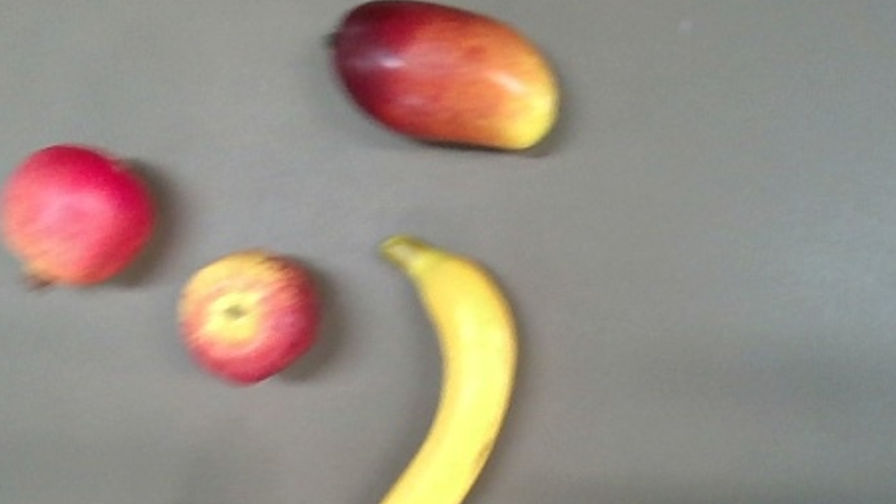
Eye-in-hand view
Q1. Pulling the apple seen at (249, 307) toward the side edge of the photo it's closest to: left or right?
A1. Left

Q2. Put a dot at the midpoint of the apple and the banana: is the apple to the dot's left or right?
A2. Left

